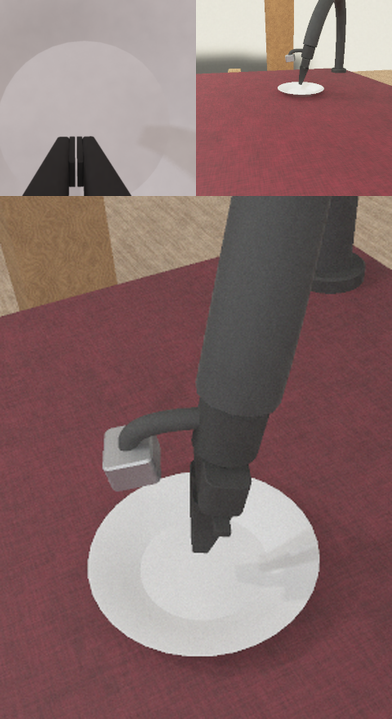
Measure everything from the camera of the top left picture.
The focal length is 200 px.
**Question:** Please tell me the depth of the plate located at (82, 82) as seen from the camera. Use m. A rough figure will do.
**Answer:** About 0.12 m.

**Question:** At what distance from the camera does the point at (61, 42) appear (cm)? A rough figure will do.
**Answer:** Around 11 cm.

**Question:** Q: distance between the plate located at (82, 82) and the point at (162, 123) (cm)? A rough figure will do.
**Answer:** roughly 5 cm

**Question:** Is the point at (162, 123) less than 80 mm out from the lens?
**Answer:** No.

